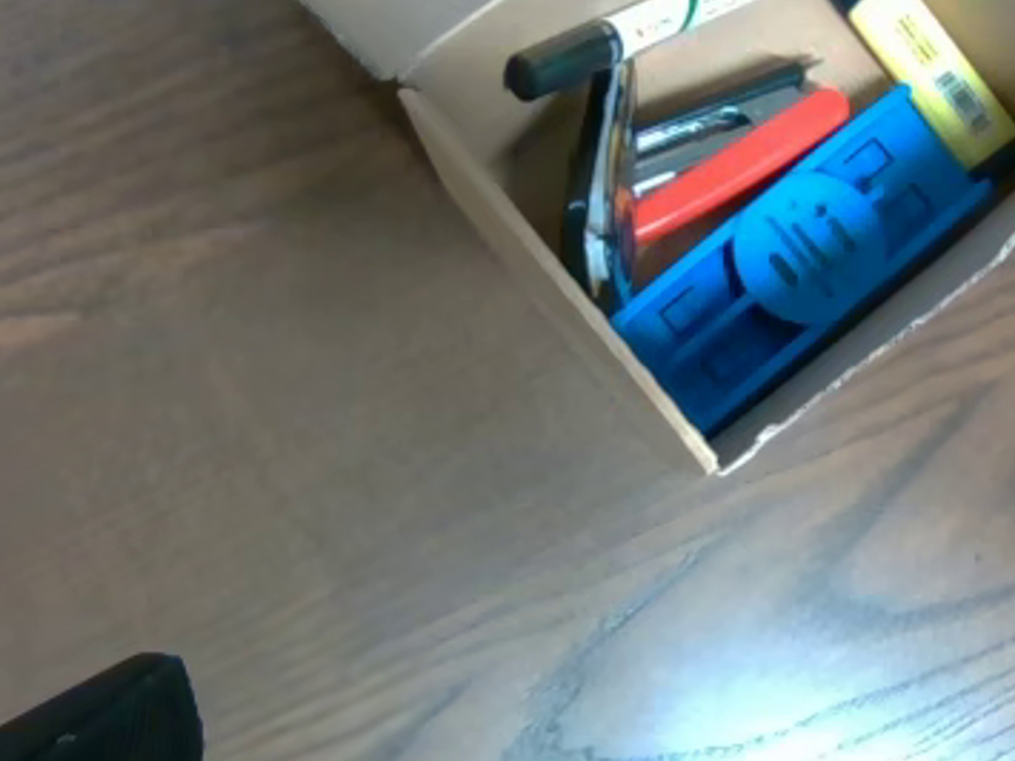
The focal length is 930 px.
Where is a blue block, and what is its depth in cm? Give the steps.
Position in the image: (744, 307)
Opposite edges: (756, 200), (850, 316)
Size in pixels = √((850 - 756)² + (316 - 200)²) = 149 px
Real size ≈ 5.2 cm
Depth = focal length × real size / size in pixels = 930 × 5.2 / 149 = 32.5 cm
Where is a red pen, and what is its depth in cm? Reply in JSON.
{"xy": [801, 124], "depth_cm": 33.2}
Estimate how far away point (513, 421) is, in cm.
34.2
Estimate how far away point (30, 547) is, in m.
0.330
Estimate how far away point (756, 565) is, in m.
0.340
